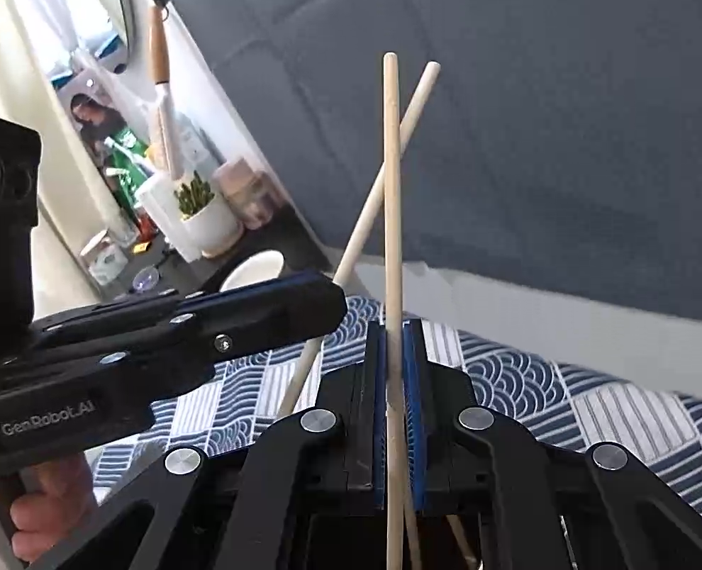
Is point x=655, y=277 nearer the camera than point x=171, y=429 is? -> Yes.
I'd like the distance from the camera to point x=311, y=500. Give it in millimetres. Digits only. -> 73
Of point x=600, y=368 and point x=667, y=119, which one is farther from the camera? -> point x=600, y=368
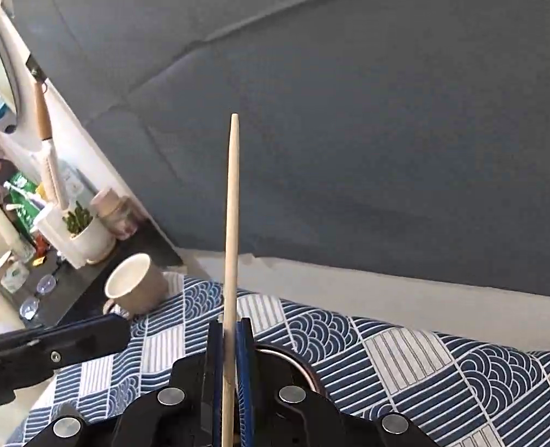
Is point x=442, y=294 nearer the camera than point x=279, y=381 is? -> No.
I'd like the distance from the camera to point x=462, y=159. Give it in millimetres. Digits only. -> 238
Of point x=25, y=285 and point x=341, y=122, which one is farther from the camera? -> point x=25, y=285
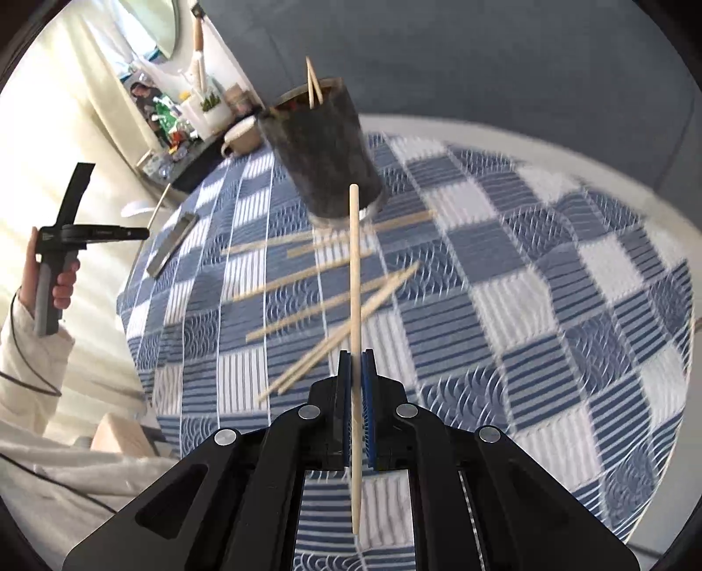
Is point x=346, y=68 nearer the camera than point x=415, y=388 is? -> No.
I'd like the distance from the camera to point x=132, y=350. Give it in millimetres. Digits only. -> 370
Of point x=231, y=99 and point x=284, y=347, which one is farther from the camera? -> point x=231, y=99
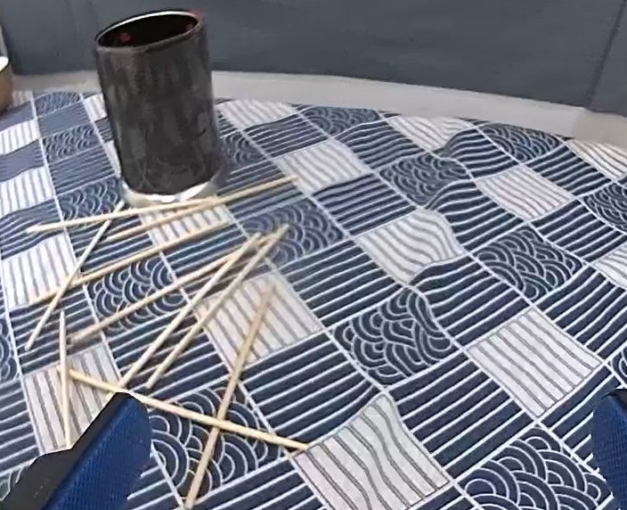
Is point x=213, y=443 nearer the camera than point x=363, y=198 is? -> Yes.
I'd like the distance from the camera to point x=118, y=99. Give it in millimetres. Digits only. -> 442
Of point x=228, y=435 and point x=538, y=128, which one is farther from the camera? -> point x=538, y=128
